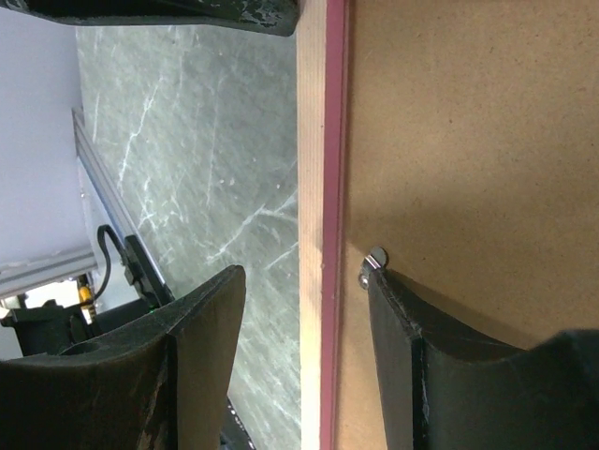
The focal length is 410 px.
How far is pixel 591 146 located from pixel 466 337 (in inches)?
2.03

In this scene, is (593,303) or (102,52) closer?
(593,303)

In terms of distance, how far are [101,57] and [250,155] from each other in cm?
25.9

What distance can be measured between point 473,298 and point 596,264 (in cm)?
3.7

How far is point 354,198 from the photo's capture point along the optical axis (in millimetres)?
151

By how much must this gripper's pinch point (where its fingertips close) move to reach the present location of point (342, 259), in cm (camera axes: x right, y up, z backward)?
(1.5, 0.4, -1.7)

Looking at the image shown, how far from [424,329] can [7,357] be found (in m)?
0.362

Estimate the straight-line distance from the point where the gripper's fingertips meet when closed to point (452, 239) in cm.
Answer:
5.4

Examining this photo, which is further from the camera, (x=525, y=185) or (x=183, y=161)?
(x=183, y=161)

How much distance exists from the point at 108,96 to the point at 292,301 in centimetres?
30.5

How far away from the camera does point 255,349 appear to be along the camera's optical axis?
289 millimetres

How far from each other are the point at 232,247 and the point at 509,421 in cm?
23.8

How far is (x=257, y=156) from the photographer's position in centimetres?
21.6

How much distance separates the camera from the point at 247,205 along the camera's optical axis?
241mm

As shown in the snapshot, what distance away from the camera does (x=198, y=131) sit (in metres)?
0.266

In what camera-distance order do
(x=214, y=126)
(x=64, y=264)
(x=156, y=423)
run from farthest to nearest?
(x=64, y=264) → (x=214, y=126) → (x=156, y=423)

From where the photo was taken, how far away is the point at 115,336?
0.283 ft

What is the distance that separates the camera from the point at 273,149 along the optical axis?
20.3cm

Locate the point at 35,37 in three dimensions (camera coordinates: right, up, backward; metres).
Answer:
(-0.276, 0.195, -0.436)

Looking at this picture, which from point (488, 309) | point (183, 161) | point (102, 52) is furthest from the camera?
point (102, 52)

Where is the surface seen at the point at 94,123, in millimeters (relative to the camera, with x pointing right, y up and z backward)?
(-234, 117, -477)

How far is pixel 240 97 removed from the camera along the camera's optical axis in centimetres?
21.4

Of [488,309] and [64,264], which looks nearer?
[488,309]

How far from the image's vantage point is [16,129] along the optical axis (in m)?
0.507

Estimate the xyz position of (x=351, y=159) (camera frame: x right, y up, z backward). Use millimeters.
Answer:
(19, 24, -147)

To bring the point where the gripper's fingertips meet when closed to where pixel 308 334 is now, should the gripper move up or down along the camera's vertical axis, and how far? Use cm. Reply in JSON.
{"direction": "down", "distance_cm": 3.2}

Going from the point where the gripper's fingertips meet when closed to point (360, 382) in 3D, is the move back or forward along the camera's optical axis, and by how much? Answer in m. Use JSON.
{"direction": "forward", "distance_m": 0.032}
